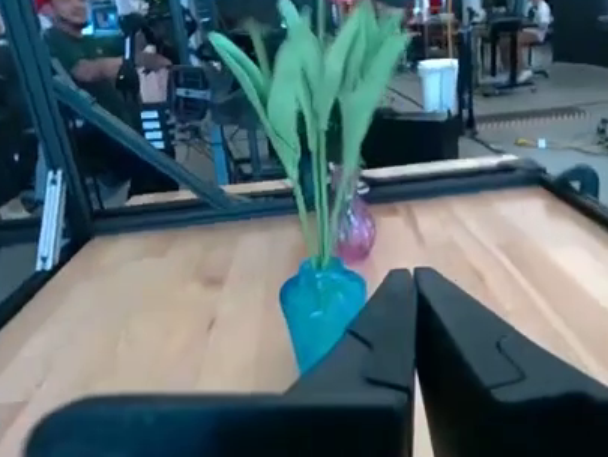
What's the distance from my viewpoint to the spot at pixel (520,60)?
The depth is 187.6 inches.
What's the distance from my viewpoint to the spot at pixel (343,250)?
The depth is 23.3 inches.
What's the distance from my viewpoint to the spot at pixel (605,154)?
The depth is 137.8 inches.
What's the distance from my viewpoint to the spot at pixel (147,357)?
The depth is 18.8 inches.
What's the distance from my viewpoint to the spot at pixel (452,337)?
The depth is 2.8 inches.
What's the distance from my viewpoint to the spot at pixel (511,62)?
The depth is 188.5 inches.
